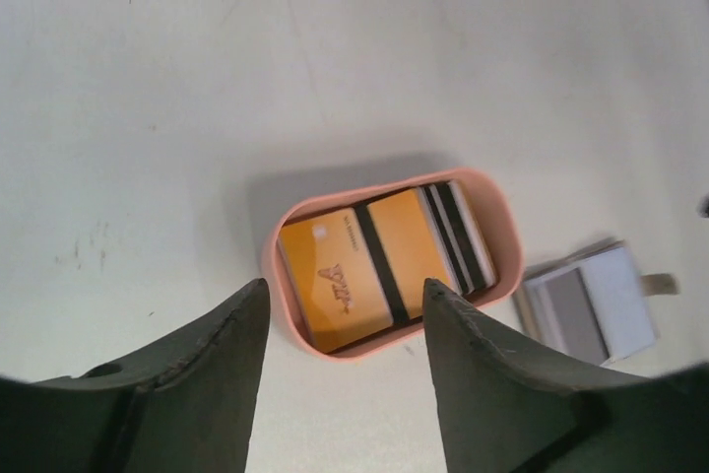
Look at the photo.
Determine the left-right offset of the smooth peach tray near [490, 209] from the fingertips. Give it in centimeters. 11.3 cm to the right
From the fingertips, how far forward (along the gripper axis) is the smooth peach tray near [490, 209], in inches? 5.8 in
